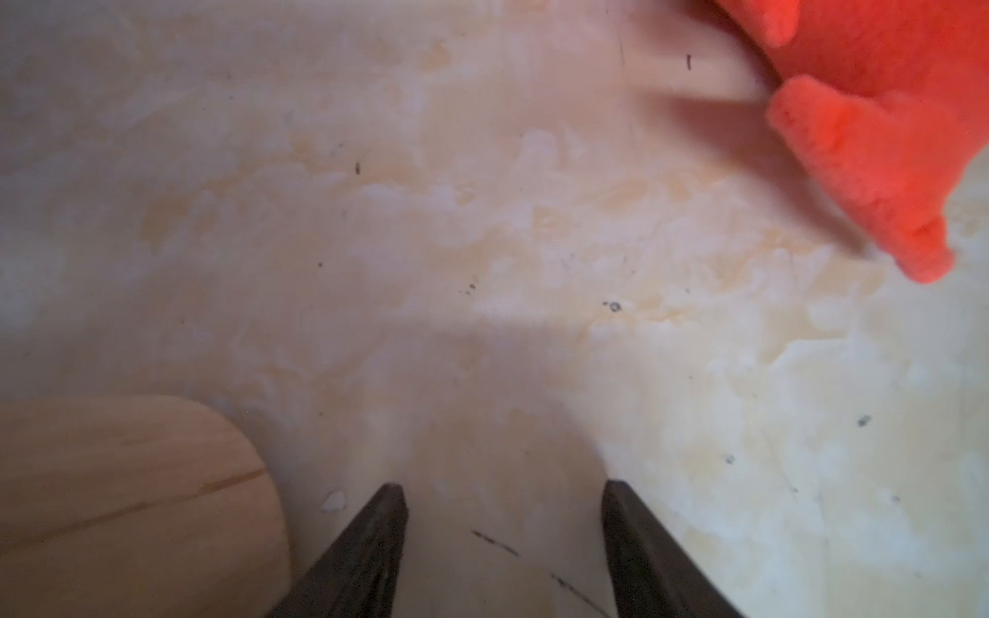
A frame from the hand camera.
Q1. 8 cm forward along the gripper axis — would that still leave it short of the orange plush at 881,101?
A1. No

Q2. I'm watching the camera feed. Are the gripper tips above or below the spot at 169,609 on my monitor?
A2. Above

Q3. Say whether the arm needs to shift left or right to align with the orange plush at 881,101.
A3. Right

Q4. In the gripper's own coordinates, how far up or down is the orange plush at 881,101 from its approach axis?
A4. 9.2 cm up

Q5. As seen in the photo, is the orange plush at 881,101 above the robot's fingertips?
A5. Yes

